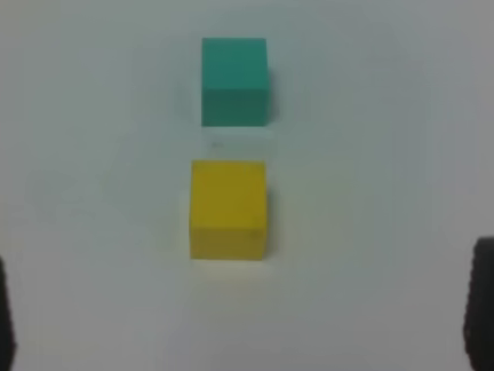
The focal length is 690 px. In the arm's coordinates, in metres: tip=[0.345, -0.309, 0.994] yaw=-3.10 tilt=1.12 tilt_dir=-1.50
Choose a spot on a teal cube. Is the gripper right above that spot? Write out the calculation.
Teal cube: at (236, 81)
Where the gripper would land: below the picture
Gap right in the picture ~ 0.010 m
Gap up in the picture ~ 0.225 m
Picture right, in the arm's axes = (cos(yaw), sin(yaw)) = (cos(-3.10), sin(-3.10)) = (-0.999, -0.042)
Picture up, in the arm's axes = (-sin(yaw), cos(yaw)) = (0.042, -0.999)
Move = gap right * picture right + gap up * picture up = 0.010 * (-0.999, -0.042) + 0.225 * (0.042, -0.999) = (-0.001, -0.225) m
Goal = tip + move = (0.345, -0.309) + (-0.001, -0.225) = (0.344, -0.534) m
Distance to move = sqrt((-0.001)**2 + (-0.225)**2) = 0.225 m
Lined up (within 0.02 m)? 0.225 >= 0.02, so no
